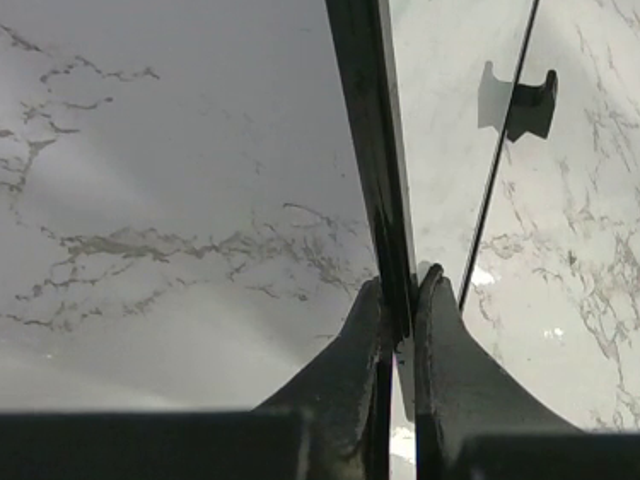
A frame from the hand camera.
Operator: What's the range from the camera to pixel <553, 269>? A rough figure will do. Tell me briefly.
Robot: Somewhere near 308 mm.
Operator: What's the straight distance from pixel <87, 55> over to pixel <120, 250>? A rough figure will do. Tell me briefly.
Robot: 53 mm or so.
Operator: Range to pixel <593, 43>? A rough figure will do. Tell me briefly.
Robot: Depth: 377 mm.
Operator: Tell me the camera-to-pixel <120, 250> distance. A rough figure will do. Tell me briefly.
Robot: I'd say 184 mm.
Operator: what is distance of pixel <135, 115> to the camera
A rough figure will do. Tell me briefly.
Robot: Somewhere near 192 mm.
